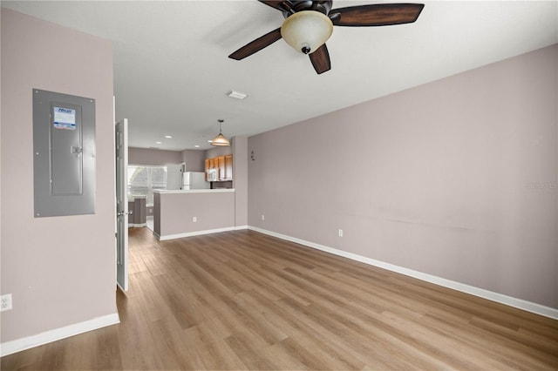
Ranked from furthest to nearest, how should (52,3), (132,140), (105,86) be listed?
(132,140)
(105,86)
(52,3)

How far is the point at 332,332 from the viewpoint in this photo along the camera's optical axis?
6.66 feet

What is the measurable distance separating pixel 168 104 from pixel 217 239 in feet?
9.67

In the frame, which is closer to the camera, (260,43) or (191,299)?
(260,43)

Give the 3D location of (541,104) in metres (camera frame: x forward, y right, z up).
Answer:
(2.30, 2.54, 0.79)

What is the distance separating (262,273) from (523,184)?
3120 mm

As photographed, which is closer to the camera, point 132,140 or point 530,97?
point 530,97

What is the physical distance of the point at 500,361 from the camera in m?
1.70

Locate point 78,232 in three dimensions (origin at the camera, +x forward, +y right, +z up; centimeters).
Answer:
(202, -171, -40)

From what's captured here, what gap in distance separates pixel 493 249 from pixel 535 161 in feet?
3.22

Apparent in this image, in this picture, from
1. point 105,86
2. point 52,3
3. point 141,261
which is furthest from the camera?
point 141,261

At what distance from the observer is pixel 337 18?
5.07ft

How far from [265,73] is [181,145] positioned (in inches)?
237

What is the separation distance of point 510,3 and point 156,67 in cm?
317

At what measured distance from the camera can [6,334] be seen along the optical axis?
174 cm

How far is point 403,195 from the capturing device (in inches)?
131

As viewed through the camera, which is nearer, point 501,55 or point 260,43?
point 260,43

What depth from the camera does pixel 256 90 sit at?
10.9ft

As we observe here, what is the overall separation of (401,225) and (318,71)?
7.92 feet

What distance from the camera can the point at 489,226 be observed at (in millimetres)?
2607

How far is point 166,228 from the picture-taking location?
5.34 m

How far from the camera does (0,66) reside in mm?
1720

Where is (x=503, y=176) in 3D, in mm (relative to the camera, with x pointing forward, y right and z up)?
(2521, 2384, 97)
